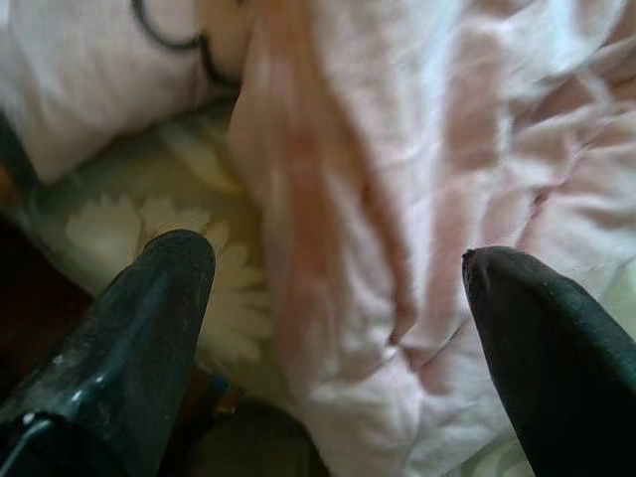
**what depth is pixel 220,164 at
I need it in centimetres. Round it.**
Approx. 15 centimetres

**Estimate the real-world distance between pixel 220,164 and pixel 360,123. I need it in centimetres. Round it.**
Approx. 7 centimetres

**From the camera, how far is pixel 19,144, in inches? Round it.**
Approx. 5 inches

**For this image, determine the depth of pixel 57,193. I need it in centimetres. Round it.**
Approx. 16 centimetres

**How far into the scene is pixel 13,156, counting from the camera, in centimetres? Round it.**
Approx. 14 centimetres

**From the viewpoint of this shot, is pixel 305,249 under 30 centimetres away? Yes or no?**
Yes

